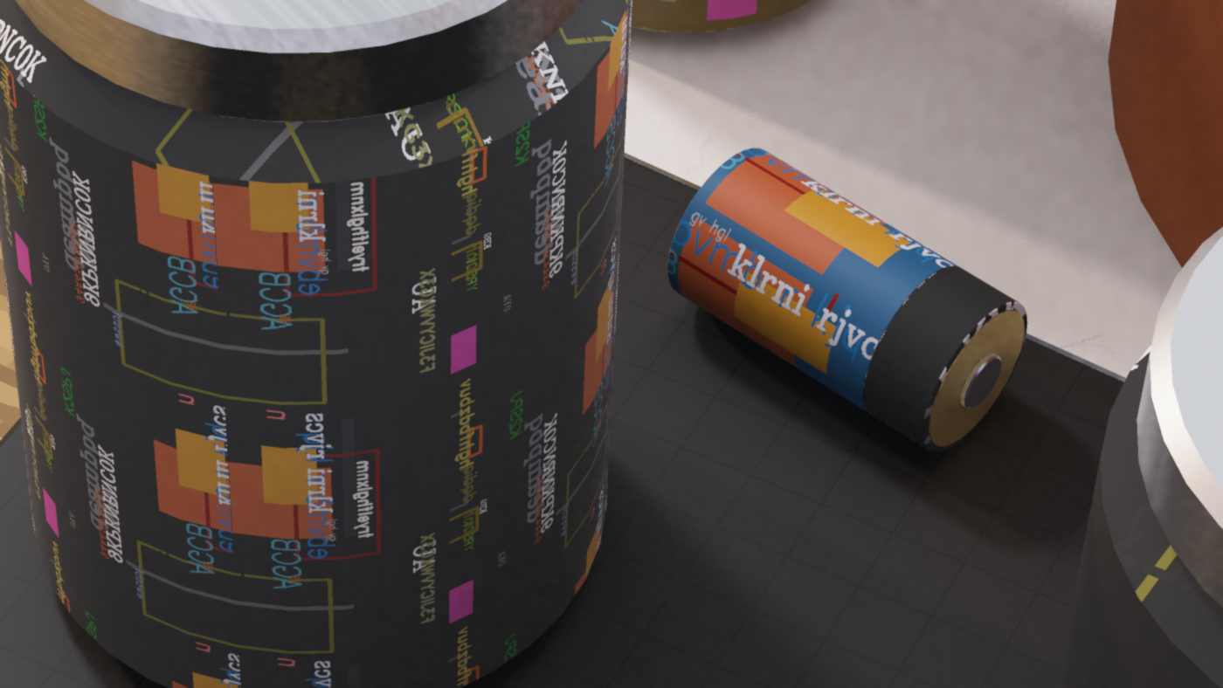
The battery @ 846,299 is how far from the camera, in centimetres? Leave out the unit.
57.2
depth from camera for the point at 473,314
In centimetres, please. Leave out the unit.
48.7
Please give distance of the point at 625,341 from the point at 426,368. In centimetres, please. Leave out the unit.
11.0
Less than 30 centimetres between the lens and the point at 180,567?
Nope.
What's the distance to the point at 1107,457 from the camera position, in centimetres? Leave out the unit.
44.6
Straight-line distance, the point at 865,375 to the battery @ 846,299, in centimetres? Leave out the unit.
1.2
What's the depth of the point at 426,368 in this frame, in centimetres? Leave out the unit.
49.0
